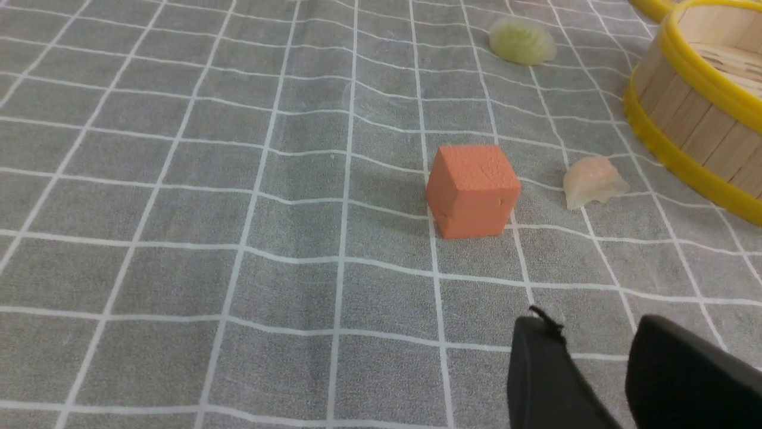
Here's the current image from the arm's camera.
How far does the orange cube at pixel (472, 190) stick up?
About 3.4 centimetres
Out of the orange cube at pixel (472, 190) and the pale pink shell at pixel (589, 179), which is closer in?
The orange cube
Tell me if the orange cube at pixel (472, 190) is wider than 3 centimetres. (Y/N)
Y
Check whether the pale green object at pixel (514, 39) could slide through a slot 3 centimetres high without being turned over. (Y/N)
Y
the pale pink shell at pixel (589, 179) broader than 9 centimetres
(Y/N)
N
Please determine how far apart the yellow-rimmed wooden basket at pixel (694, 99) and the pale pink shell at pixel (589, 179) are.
About 9.1 centimetres
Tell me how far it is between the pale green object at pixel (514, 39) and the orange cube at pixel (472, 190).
About 22.5 centimetres
